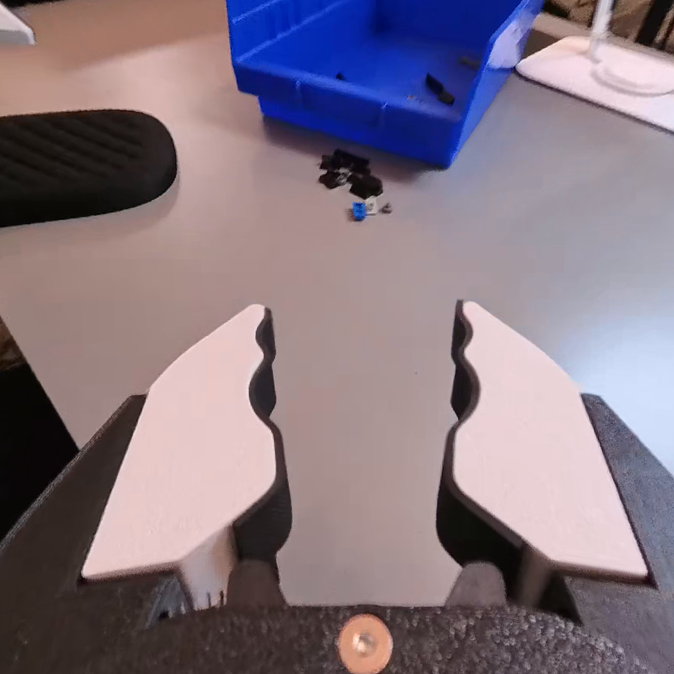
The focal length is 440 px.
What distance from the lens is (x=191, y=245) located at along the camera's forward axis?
0.31 metres

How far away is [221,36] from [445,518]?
2.044 ft

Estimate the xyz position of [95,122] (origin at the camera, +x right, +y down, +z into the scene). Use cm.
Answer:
(-19.2, -17.2, 37.0)

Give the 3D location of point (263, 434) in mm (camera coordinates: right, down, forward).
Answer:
(-13, 18, 83)

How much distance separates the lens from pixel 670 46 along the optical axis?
2.42 meters

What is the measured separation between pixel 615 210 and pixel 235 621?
38.9 cm

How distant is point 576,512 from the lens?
6.6 centimetres

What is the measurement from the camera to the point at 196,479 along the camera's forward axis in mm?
75

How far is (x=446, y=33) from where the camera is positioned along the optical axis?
1.724 ft

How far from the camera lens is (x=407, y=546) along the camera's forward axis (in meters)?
0.19

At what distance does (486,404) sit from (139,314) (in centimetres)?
23.4

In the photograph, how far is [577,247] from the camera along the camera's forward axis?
0.31 metres

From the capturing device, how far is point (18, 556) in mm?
66

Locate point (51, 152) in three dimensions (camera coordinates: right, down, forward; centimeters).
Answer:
(-20.8, -13.5, 34.1)

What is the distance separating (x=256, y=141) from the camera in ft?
1.29
